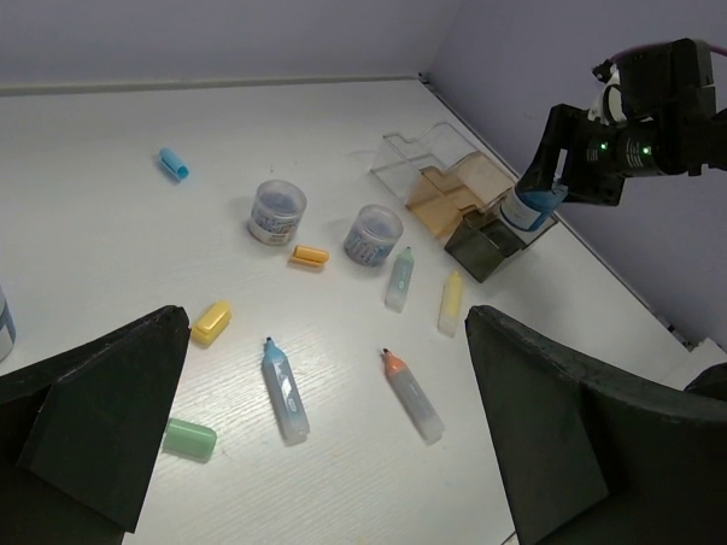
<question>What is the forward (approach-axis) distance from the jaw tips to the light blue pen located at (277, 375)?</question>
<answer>Roughly 115 millimetres</answer>
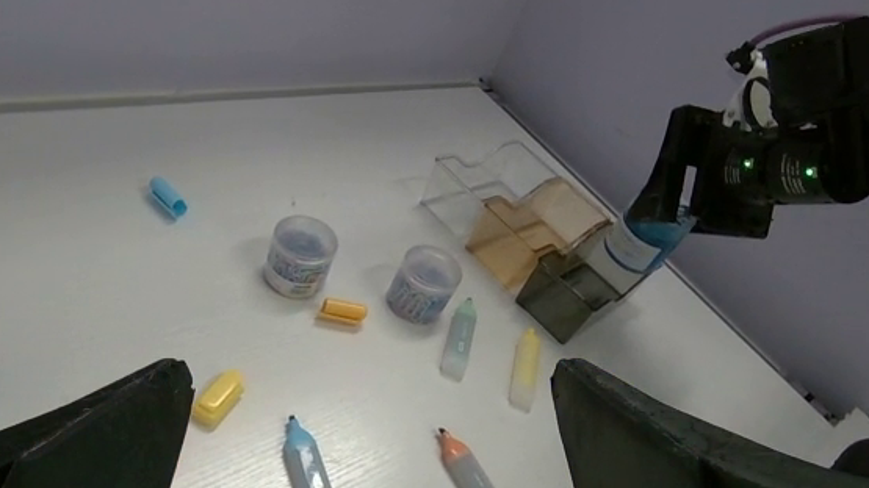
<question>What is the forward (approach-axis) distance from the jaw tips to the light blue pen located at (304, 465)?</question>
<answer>Roughly 109 millimetres</answer>
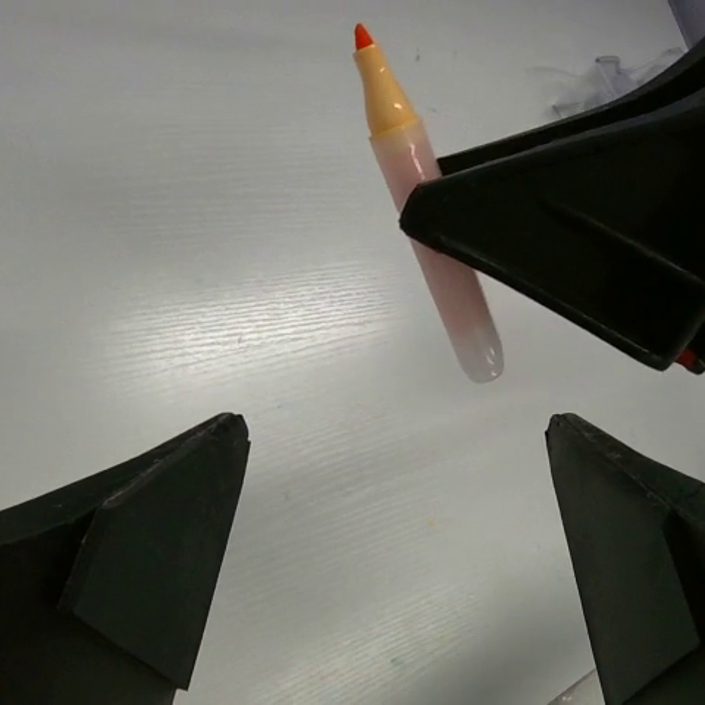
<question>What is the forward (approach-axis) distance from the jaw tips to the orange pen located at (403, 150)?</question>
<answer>Roughly 54 millimetres</answer>
